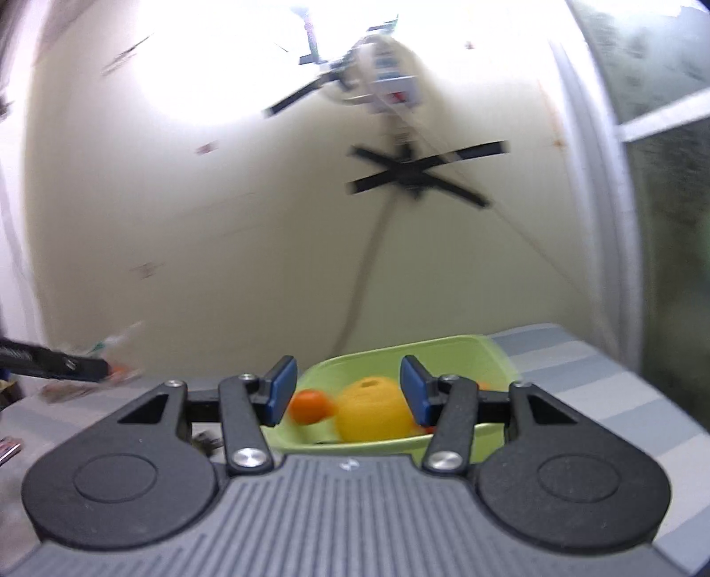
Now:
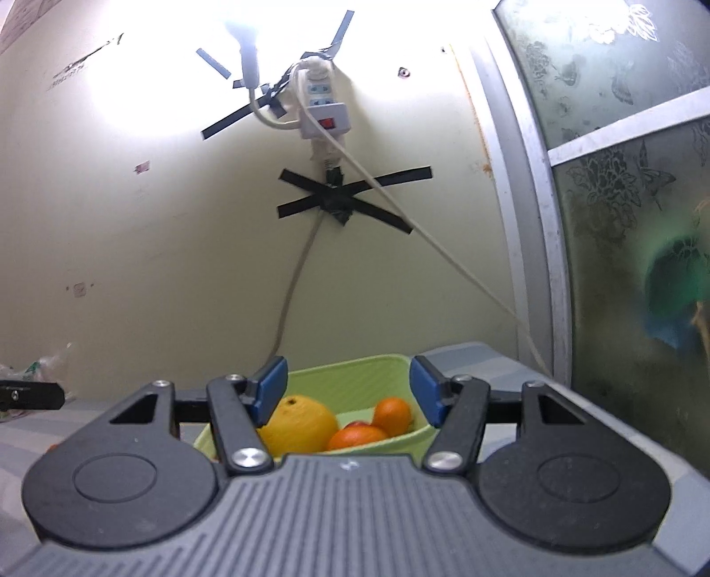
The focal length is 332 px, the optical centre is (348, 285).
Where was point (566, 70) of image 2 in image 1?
[634, 42]
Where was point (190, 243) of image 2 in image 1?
[261, 221]
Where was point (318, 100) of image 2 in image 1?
[385, 74]
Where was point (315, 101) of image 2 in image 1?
[383, 75]
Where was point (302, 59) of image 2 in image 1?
[367, 33]
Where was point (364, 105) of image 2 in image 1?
[432, 79]
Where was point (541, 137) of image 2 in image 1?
[612, 112]
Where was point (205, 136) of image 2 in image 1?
[273, 113]
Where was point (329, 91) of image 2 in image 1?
[396, 65]
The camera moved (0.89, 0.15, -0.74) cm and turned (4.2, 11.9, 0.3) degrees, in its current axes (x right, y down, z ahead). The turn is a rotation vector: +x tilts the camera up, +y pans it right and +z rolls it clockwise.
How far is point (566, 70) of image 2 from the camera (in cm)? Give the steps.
Match in image 1: (634, 42)
Lens distortion: too large to triangulate
Estimated depth ≈ 27.7 cm
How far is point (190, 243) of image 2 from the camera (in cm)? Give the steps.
Match in image 1: (261, 221)
Lens distortion: too large to triangulate
Estimated depth ≈ 47.5 cm
